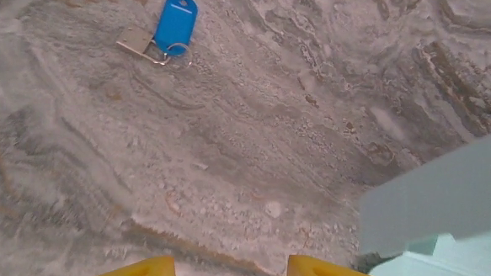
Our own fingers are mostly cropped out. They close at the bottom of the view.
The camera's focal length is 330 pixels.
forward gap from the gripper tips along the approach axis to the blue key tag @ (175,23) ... 16.1 centimeters.
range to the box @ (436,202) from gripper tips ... 12.3 centimeters.
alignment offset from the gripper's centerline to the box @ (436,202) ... Right 10.1 centimeters and down 2.0 centimeters.
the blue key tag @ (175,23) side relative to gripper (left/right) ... Left.
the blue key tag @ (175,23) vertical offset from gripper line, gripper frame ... Up 5.4 centimeters.
